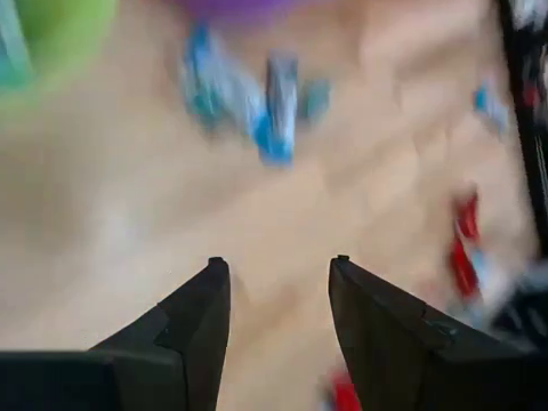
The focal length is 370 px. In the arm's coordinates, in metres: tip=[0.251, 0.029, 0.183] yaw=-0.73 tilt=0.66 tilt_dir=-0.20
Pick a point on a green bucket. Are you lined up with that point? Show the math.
Green bucket: at (67, 24)
Spot straight below the gripper: (115, 228)
Offset right in the picture ~ -0.030 m
Offset up in the picture ~ 0.141 m
Picture right, in the arm's axes = (cos(yaw), sin(yaw)) = (cos(-0.73), sin(-0.73)) = (0.745, -0.667)
Picture up, in the arm's axes = (-sin(yaw), cos(yaw)) = (0.667, 0.745)
Move = offset right * picture right + offset up * picture up = -0.030 * (0.745, -0.667) + 0.141 * (0.667, 0.745) = (0.072, 0.125) m
Target = tip + move = (0.251, 0.029) + (0.072, 0.125) = (0.323, 0.154) m
Length of the move = sqrt(0.072**2 + 0.125**2) = 0.144 m
Lined up (within 0.02 m)? 0.144 >= 0.02, so no
